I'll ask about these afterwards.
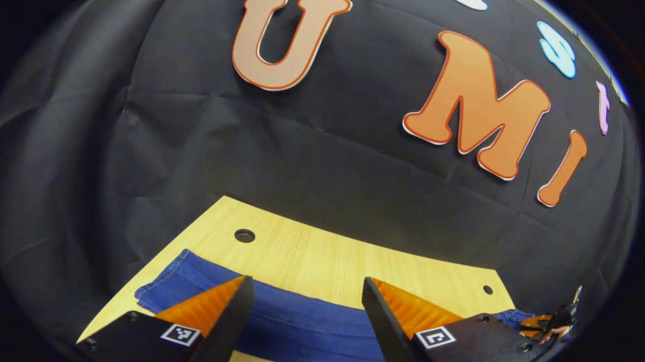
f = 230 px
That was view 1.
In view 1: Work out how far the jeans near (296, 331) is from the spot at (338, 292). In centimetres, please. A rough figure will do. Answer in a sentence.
The direct distance between the jeans near (296, 331) and the spot at (338, 292) works out to 17 centimeters.
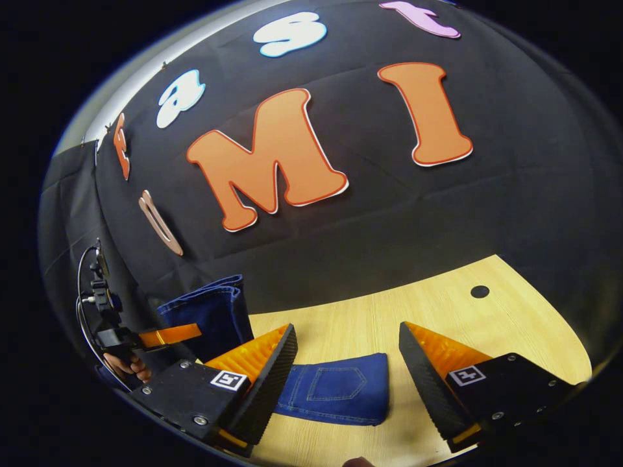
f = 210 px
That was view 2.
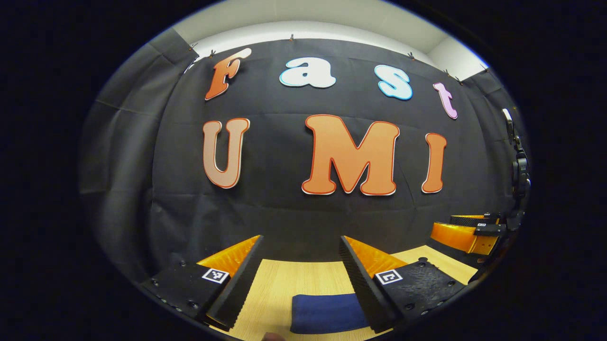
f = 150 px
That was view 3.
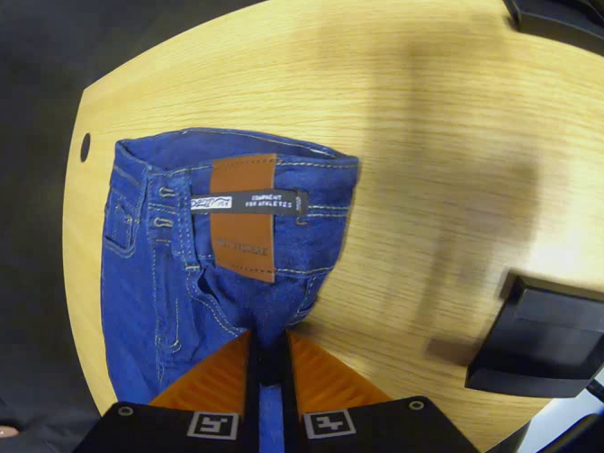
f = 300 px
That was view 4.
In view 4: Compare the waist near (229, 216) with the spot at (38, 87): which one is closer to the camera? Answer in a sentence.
Measured from the camera, the closer of the waist near (229, 216) and the spot at (38, 87) is the waist near (229, 216).
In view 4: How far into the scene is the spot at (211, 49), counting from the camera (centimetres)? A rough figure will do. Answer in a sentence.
Judging by eye, the spot at (211, 49) is 20 centimeters from the camera.
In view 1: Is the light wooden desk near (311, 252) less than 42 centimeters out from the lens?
No.
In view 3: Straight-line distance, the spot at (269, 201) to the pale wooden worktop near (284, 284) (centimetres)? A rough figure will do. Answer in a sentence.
The spot at (269, 201) and the pale wooden worktop near (284, 284) sit about 43 centimeters from each other.
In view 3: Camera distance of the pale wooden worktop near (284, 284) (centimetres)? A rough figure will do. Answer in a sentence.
The range from the camera to the pale wooden worktop near (284, 284) is 48 centimeters.
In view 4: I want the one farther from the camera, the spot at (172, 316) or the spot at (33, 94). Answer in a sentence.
Of the spot at (172, 316) and the spot at (33, 94), the more remote from the camera is the spot at (33, 94).
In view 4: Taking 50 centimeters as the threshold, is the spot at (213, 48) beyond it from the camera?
No.
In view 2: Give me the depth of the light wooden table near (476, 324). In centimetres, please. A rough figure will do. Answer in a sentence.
The depth of the light wooden table near (476, 324) is 32 centimeters.
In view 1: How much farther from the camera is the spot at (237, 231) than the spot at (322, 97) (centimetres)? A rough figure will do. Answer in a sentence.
The depth of the spot at (237, 231) minus the depth of the spot at (322, 97) comes out to 9 centimeters.
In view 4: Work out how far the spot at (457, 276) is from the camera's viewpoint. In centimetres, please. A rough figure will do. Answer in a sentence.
The image puts the spot at (457, 276) at a depth of 12 centimeters.
